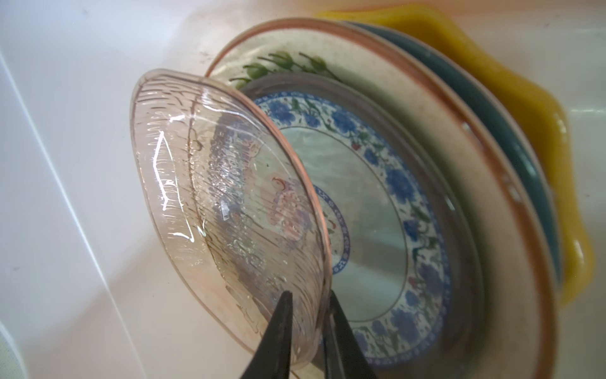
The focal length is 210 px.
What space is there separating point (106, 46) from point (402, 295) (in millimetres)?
196

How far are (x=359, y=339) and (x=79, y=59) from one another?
20.9 cm

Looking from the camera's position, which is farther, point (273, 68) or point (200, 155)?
point (200, 155)

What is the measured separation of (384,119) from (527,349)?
6.6 centimetres

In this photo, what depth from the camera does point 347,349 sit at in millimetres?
62

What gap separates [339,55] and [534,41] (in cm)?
7.5

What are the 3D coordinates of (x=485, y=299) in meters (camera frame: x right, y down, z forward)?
(0.050, 0.031, 0.059)

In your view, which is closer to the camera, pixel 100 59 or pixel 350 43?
pixel 350 43

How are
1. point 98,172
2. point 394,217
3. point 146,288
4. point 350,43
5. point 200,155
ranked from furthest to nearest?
point 146,288, point 98,172, point 200,155, point 394,217, point 350,43

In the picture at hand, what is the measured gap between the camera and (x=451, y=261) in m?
0.07

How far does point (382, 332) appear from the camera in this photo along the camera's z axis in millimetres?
104

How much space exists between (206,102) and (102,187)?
10.8cm

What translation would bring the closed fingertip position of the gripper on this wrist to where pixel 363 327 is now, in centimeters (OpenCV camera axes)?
(3.2, 2.3, 1.8)

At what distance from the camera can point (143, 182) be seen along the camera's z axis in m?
0.13

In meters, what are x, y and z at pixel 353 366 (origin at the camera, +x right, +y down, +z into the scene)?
(0.013, 0.047, 0.057)

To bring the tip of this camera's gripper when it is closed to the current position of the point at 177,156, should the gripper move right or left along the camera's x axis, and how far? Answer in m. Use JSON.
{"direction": "left", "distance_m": 0.071}

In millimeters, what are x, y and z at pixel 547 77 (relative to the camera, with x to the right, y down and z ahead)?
(89, -35, 77)

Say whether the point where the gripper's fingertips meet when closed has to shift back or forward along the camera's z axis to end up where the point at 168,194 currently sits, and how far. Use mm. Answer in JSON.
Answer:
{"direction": "forward", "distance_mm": 33}

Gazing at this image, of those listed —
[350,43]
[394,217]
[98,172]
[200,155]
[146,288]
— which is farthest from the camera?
[146,288]

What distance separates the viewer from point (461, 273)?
0.06 metres

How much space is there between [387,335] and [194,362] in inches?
5.31

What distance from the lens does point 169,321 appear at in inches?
6.48

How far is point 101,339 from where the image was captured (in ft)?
0.49

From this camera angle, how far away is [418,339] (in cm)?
8.7

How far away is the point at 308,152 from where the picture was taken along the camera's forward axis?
0.340 ft

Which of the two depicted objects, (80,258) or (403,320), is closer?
(403,320)

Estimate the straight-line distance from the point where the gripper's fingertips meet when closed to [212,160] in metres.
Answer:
0.08
